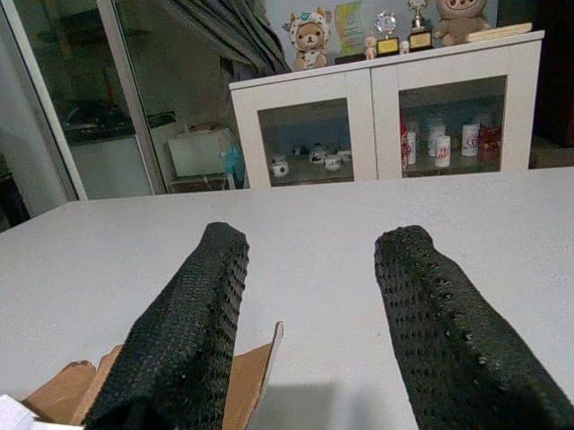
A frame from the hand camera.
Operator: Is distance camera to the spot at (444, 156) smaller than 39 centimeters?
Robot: No
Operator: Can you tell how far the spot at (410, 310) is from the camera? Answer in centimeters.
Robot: About 8.1 centimeters
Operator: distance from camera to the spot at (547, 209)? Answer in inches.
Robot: About 14.6 inches
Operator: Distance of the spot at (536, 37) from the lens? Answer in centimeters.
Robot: About 76.1 centimeters
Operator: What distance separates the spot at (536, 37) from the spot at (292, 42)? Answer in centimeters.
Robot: About 61.3 centimeters
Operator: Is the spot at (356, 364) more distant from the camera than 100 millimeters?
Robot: Yes
